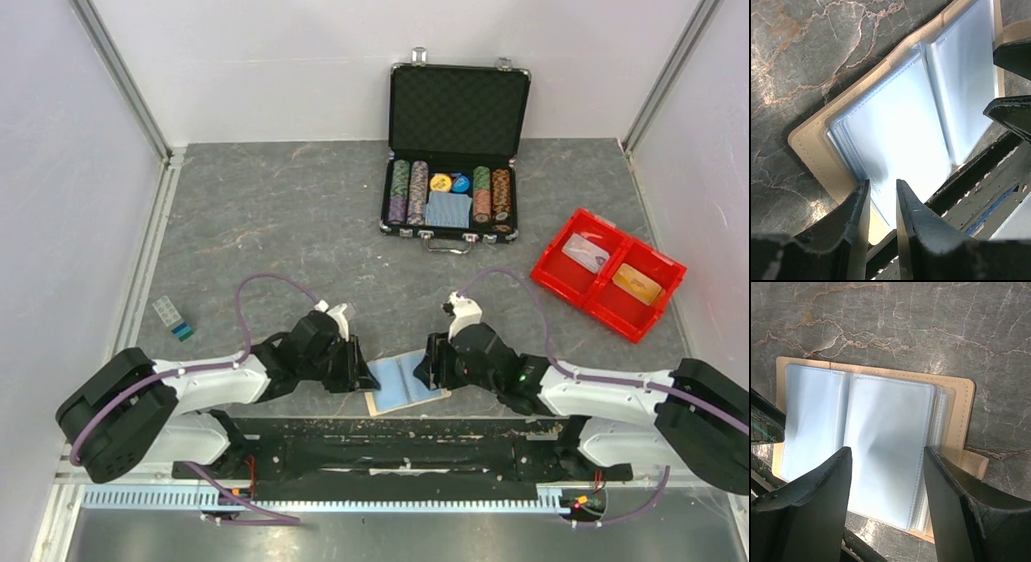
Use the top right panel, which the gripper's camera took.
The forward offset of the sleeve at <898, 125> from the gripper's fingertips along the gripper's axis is 2.4 centimetres.
